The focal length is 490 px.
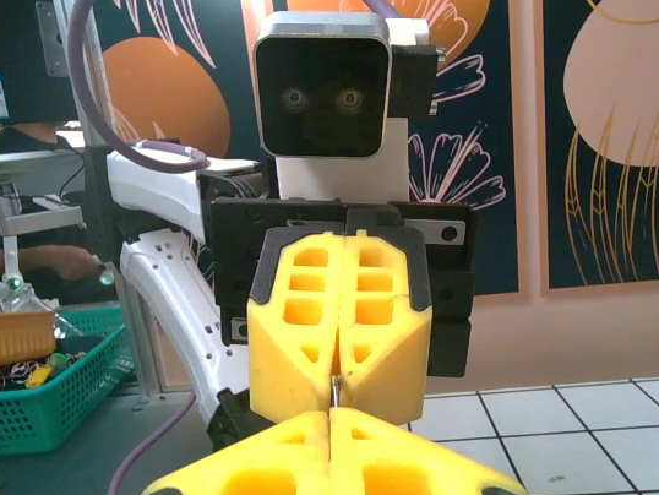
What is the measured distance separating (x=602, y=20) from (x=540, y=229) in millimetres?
279

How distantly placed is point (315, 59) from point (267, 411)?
0.106 metres

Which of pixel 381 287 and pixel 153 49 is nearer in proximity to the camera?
pixel 381 287

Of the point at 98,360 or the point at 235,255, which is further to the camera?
the point at 98,360

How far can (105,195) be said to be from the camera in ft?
1.500

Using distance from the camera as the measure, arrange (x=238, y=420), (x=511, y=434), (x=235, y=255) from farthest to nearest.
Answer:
(x=511, y=434), (x=238, y=420), (x=235, y=255)

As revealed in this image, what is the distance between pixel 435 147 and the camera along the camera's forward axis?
0.678 metres

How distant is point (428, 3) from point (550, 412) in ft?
1.784

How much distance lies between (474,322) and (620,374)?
20.9cm

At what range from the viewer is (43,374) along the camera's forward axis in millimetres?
621

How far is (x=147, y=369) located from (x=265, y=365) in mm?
699

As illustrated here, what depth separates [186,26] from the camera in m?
0.667

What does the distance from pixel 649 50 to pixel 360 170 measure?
63.6cm

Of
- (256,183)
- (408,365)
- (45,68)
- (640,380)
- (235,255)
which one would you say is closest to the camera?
(408,365)

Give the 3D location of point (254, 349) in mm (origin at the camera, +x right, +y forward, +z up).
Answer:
(-20, 129, -27)

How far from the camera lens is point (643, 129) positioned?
0.657m

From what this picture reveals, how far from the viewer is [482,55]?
2.131 feet

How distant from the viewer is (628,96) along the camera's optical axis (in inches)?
25.58

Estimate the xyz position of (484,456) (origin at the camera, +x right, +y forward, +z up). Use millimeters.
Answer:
(170, 527, -230)

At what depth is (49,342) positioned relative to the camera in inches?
28.11

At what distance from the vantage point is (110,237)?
47.0 cm

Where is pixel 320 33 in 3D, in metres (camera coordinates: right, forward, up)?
(-0.003, 0.148, 0.065)
